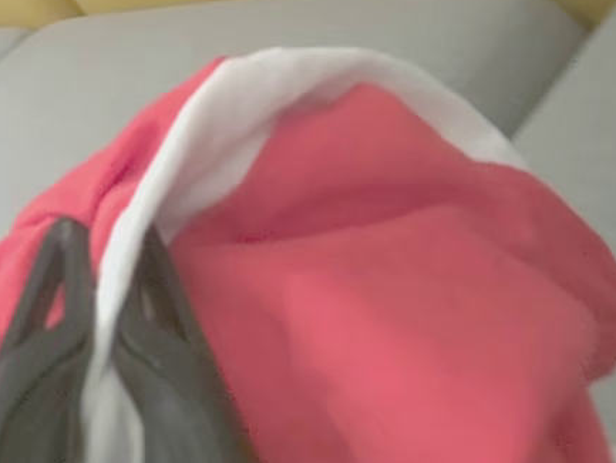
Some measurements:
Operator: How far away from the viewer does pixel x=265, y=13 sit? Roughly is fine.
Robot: Its depth is about 92 centimeters.
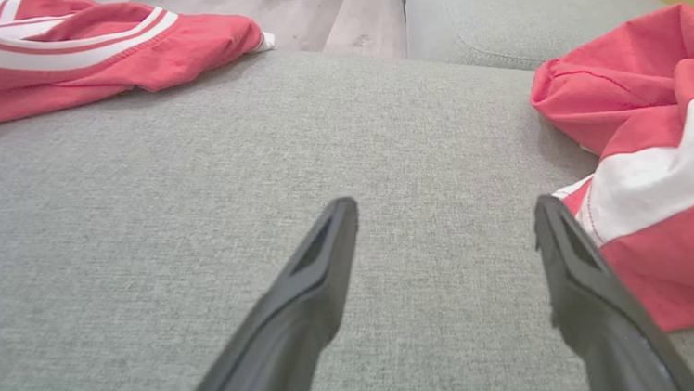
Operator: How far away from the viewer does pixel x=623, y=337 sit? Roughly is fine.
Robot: Its depth is about 6 centimeters.
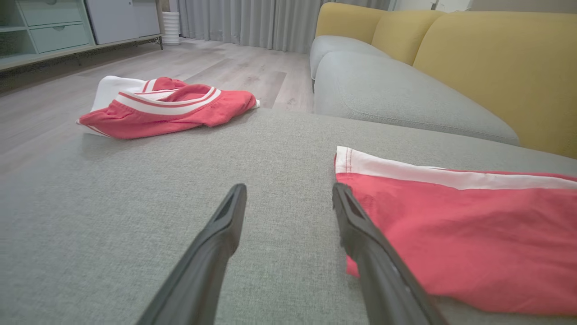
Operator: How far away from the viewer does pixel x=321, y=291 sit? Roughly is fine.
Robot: Its depth is about 16 centimeters.
